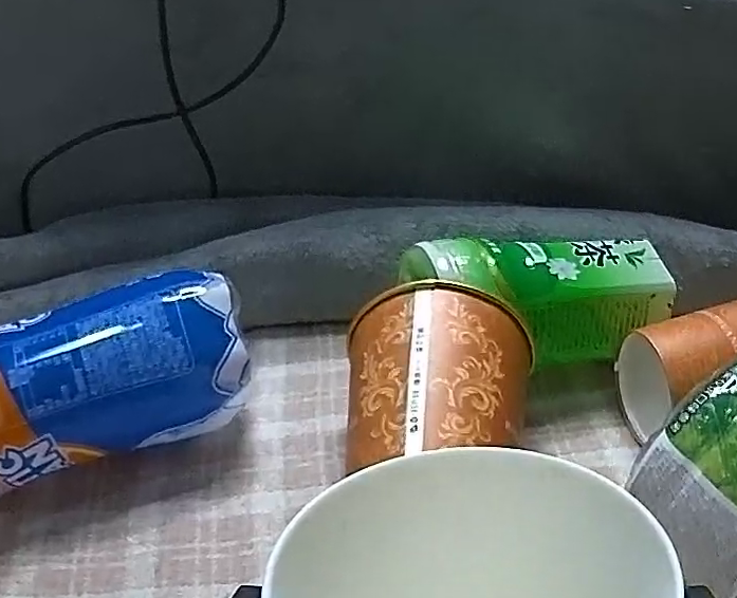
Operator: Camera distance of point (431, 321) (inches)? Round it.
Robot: 9 inches
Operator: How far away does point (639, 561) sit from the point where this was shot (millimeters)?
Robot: 109 millimeters
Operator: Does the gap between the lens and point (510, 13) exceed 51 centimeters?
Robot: no
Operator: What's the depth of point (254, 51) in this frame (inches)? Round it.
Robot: 12 inches
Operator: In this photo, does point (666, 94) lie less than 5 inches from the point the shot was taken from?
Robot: no
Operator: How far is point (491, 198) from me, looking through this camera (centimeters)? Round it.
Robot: 35 centimeters
